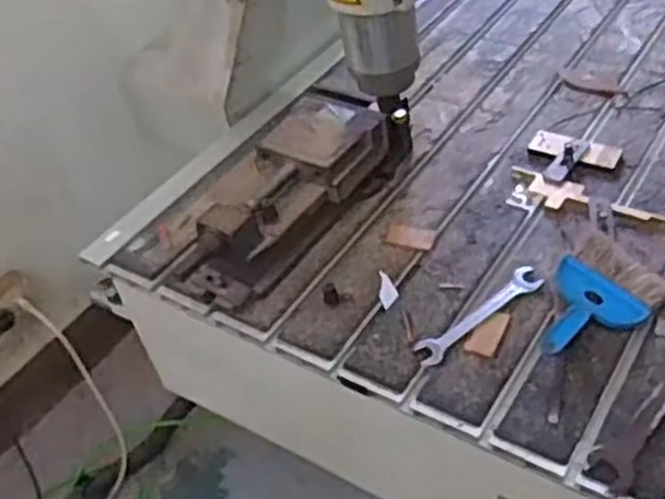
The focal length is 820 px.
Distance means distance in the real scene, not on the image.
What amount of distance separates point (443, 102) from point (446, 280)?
412mm

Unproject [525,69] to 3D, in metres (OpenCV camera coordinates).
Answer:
(0.334, -0.310, 1.377)

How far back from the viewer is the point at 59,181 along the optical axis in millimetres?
1776

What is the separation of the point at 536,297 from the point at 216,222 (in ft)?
1.35

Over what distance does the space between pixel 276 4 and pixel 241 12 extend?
3.12 inches

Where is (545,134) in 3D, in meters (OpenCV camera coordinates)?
(0.322, -0.174, 1.207)

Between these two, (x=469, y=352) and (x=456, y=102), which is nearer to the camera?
(x=469, y=352)

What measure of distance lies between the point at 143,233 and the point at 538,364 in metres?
0.61

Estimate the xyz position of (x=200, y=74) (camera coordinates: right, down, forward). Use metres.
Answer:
(-0.218, -0.294, 1.399)

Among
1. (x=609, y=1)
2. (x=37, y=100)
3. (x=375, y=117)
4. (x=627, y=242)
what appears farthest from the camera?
(x=37, y=100)

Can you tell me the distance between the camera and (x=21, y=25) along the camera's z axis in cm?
162.7

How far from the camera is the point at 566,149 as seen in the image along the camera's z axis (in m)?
1.18

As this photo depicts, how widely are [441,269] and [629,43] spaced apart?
2.071 ft

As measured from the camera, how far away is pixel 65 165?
177.3 cm

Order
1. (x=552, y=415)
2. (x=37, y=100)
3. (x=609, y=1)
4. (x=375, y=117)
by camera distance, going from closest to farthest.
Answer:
(x=552, y=415) < (x=375, y=117) < (x=609, y=1) < (x=37, y=100)

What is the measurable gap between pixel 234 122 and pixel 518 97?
0.47 metres

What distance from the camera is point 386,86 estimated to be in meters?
1.06

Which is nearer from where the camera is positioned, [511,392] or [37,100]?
[511,392]

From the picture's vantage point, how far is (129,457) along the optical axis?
71.89 inches

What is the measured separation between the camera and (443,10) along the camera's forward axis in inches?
62.43

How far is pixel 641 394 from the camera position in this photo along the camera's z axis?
0.88 meters

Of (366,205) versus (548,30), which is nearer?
(366,205)

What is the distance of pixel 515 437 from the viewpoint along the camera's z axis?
87.3cm
